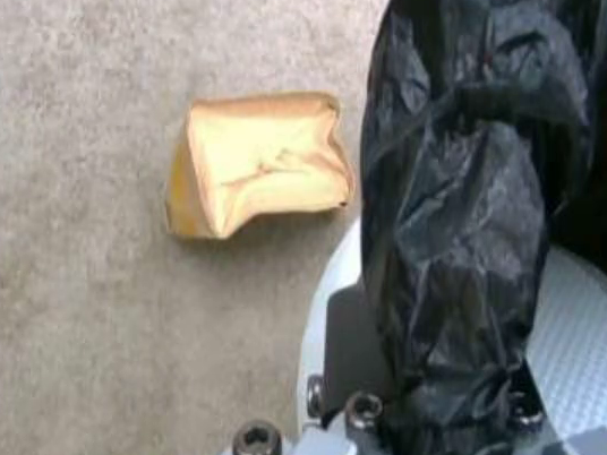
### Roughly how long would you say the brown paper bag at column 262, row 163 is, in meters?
approximately 0.150 meters

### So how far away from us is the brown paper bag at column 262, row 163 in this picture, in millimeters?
approximately 466 millimeters

